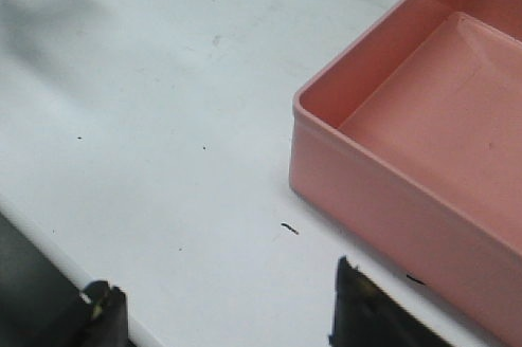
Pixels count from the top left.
is the pink bin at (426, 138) more right than the gripper fingers
Answer yes or no.
yes
How far is the pink bin from me, looking through this camera? Measure in metres.
0.454 m
